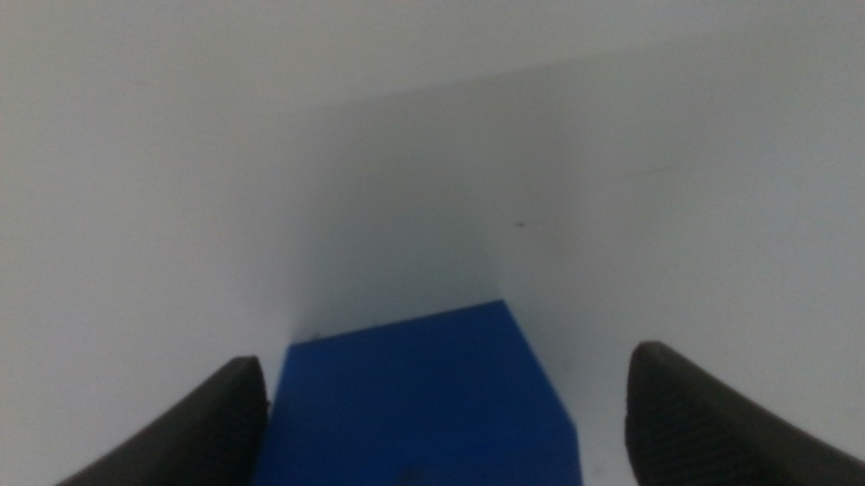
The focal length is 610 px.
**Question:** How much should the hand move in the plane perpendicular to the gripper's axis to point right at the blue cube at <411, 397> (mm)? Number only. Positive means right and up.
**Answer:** (-8, +0)

